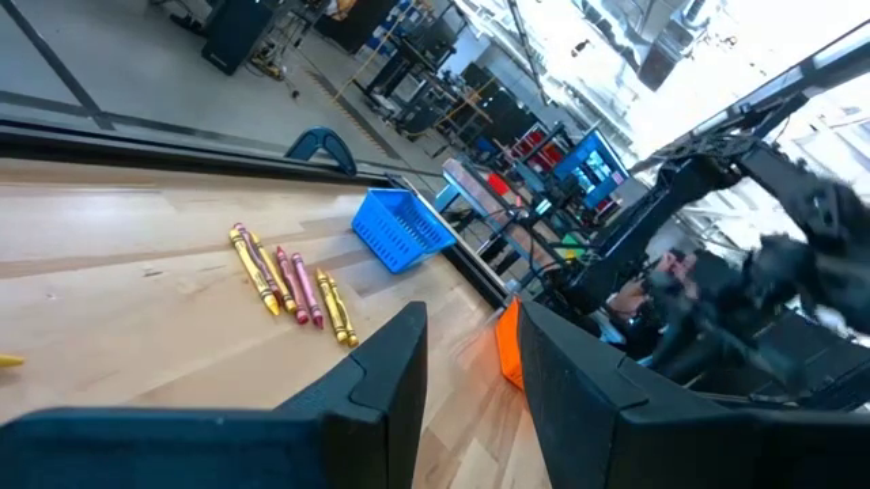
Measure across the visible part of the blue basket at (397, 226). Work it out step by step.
Physical size ≈ 10.8 cm
Edge pixels: (368, 193), (426, 258)
Size in the image = sqrt((426 - 368)^2 + (258 - 193)^2) = 87 px
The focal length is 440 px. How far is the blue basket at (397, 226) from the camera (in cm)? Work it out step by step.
Depth = focal length * physical size / size in the image = 440 * 10.8 / 87 = 54.6 cm
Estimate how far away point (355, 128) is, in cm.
446.2
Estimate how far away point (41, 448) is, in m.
0.03
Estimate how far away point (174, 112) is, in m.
2.20
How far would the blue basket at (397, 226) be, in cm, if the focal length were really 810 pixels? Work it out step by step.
Depth = focal length * physical size / size in the image = 810 * 10.8 / 87 = 100.6 cm
